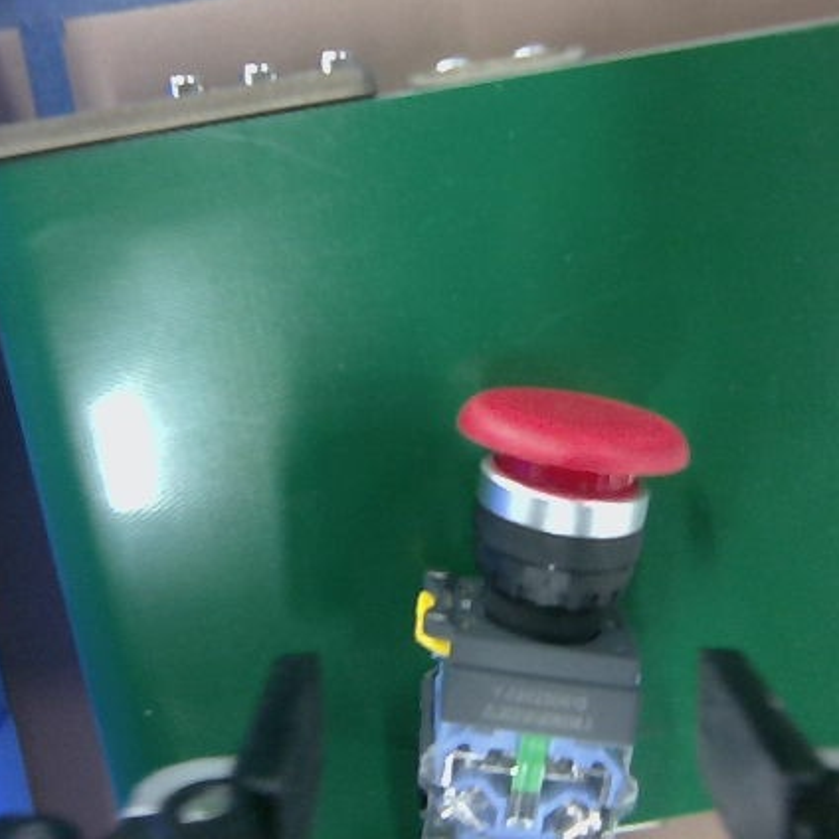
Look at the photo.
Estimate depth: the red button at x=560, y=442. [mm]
Depth: 155 millimeters.
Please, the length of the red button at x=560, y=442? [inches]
1.6 inches.
